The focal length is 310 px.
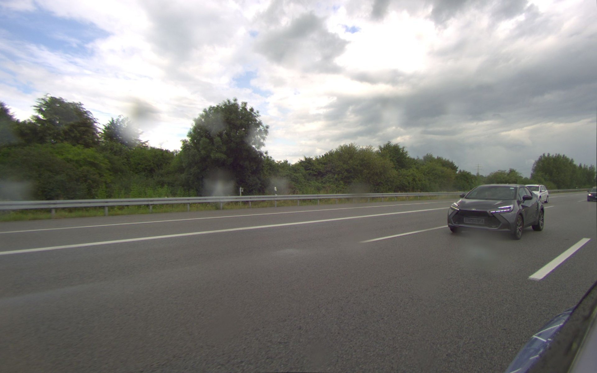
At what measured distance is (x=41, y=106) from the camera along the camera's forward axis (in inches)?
1195

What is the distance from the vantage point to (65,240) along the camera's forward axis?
7663 millimetres

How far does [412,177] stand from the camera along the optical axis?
5049 cm

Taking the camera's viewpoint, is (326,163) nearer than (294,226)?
No

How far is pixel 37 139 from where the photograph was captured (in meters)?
30.0

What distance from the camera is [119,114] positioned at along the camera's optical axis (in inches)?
1583

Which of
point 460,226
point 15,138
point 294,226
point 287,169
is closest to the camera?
point 460,226

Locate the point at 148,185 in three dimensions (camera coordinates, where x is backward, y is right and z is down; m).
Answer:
(-28.04, -13.27, 0.21)

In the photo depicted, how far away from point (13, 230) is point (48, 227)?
846 mm

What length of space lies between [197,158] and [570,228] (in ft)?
78.6

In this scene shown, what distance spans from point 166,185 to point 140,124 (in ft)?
54.8

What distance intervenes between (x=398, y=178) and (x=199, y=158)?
3221 centimetres

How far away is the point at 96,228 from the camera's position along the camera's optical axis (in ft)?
32.0

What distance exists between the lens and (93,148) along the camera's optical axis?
31869mm

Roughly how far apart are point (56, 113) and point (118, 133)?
966cm

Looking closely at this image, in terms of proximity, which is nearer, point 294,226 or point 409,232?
point 409,232

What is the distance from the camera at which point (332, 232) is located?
9446 millimetres

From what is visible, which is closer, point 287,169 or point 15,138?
point 15,138

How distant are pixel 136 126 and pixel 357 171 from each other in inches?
1175

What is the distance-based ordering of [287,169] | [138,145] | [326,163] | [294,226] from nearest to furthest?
[294,226], [138,145], [287,169], [326,163]

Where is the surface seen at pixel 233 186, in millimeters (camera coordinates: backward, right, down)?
(-28943, -5689, 268)

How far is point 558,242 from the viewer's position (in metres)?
7.98

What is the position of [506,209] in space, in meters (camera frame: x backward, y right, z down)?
(-8.45, 5.79, 0.71)
